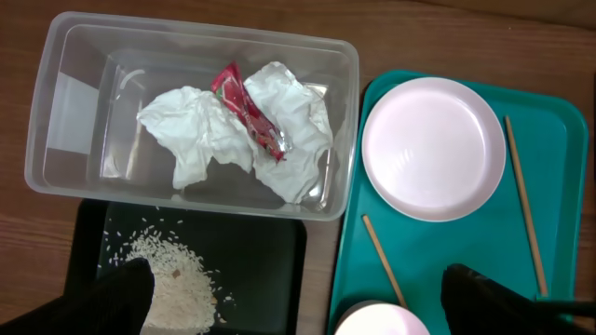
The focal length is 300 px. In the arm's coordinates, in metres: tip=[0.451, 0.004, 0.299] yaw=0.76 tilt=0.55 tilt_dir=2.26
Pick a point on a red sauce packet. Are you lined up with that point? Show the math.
Red sauce packet: pixel (251, 111)
Where the gripper would land: (287, 220)
Error right in the image ≈ -0.045 m
Error up in the image ≈ 0.128 m
Image right, in the arm's axes = (cos(yaw), sin(yaw)) = (cos(0.76), sin(0.76)) = (0.725, 0.689)
Image up, in the arm's axes = (-sin(yaw), cos(yaw)) = (-0.689, 0.725)
Move = error right * image right + error up * image up = -0.045 * (0.725, 0.689) + 0.128 * (-0.689, 0.725) = (-0.121, 0.062) m
Target = tip + move = (0.451, 0.004) + (-0.121, 0.062) = (0.330, 0.066) m
Distance to move = sqrt((-0.121)^2 + 0.062^2) = 0.136 m
Lined up (within 0.02 m)? 0.136 >= 0.02, so no
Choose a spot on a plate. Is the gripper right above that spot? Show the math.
Plate: pixel (433, 148)
Where the gripper would land: (287, 220)
Error right in the image ≈ 0.196 m
Error up in the image ≈ 0.094 m
Image right, in the arm's axes = (cos(yaw), sin(yaw)) = (cos(0.76), sin(0.76)) = (0.725, 0.689)
Image up, in the arm's axes = (-sin(yaw), cos(yaw)) = (-0.689, 0.725)
Move = error right * image right + error up * image up = 0.196 * (0.725, 0.689) + 0.094 * (-0.689, 0.725) = (0.077, 0.203) m
Target = tip + move = (0.451, 0.004) + (0.077, 0.203) = (0.528, 0.207) m
Distance to move = sqrt(0.077^2 + 0.203^2) = 0.217 m
Lined up (within 0.02 m)? 0.217 >= 0.02, so no
